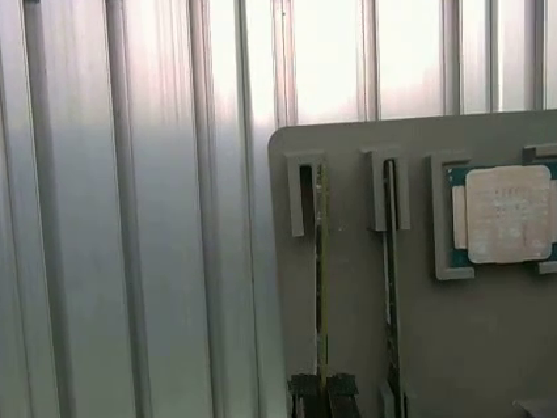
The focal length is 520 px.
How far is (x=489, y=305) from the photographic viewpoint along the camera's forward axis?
24.1 cm

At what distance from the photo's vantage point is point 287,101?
25.3cm

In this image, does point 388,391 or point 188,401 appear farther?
point 188,401

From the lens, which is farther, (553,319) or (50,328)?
(50,328)

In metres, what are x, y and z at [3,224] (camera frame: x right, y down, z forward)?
(-0.137, 0.008, 0.261)

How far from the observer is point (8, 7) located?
0.256m

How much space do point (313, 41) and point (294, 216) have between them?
8.8 cm

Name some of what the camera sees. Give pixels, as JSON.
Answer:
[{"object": "thin green ram", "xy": [320, 269]}]

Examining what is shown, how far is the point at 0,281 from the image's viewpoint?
262 mm

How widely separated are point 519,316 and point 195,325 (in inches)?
6.24

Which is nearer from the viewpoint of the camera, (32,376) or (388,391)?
(388,391)

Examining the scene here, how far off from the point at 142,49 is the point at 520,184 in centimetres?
18.7

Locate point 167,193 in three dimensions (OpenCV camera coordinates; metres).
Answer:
(-0.055, -0.007, 0.257)

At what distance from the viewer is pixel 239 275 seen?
0.257 metres

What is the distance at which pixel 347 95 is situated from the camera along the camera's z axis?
9.86 inches

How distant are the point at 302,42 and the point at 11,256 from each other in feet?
0.587

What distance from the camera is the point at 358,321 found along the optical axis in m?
0.243

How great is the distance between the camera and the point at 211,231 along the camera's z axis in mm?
257
